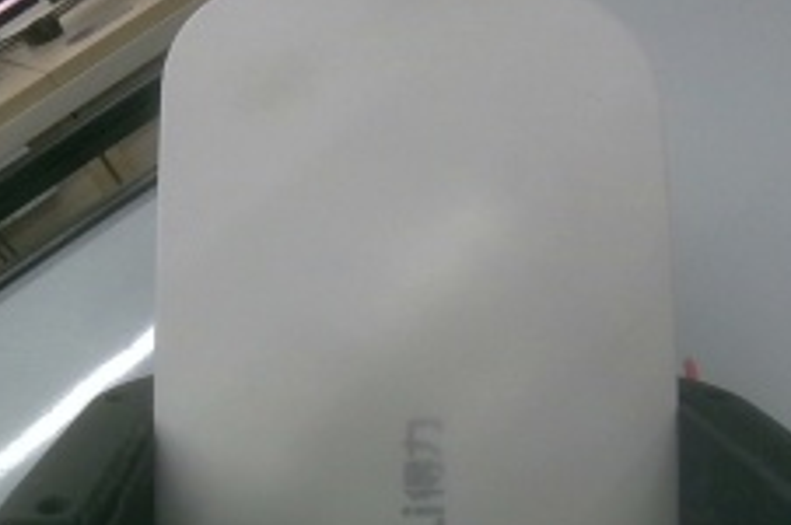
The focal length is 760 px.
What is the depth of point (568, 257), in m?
0.091
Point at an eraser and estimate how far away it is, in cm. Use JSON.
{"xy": [418, 393], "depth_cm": 8.8}
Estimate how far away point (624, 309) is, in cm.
9.1
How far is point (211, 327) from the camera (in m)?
0.089
